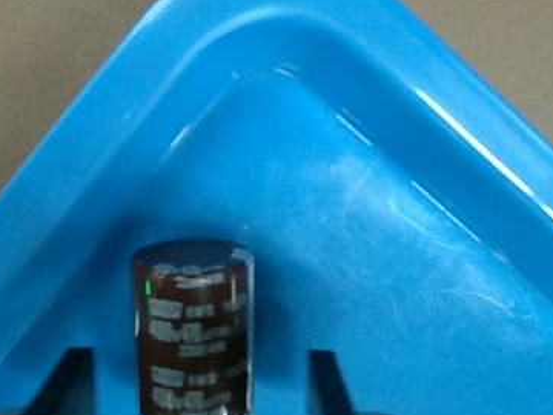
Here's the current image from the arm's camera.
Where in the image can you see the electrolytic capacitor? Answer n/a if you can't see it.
(x=194, y=346)
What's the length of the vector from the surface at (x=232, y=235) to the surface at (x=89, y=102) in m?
0.055m.
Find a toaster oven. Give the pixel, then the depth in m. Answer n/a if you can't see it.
n/a
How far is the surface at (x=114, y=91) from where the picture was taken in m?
0.119m.
